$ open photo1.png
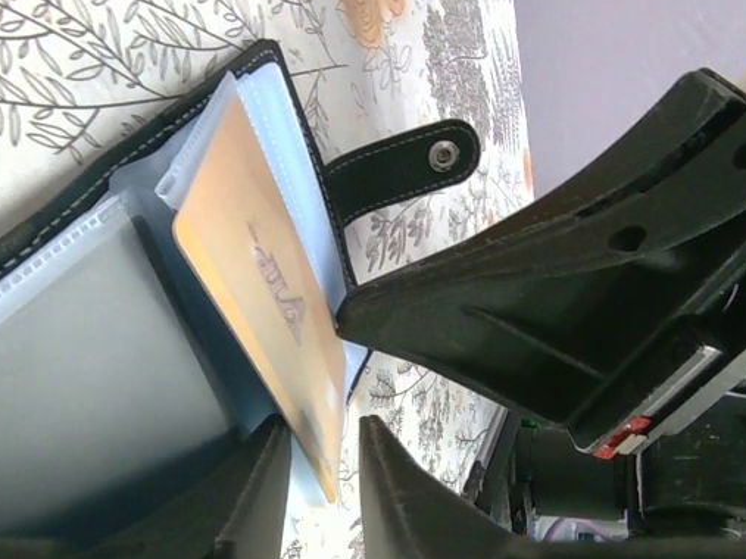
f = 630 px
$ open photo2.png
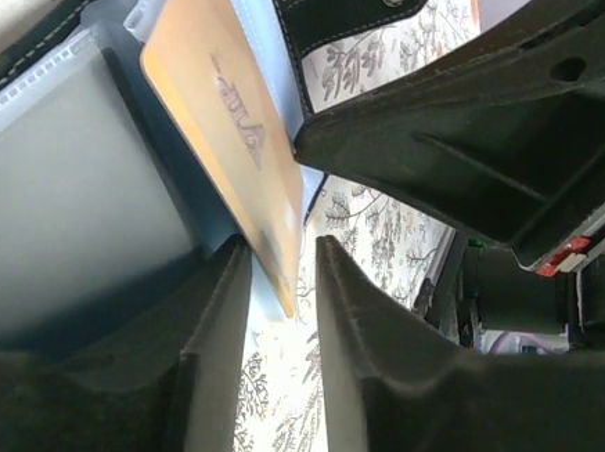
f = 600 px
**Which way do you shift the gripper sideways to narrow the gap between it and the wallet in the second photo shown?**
left

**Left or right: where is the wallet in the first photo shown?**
left

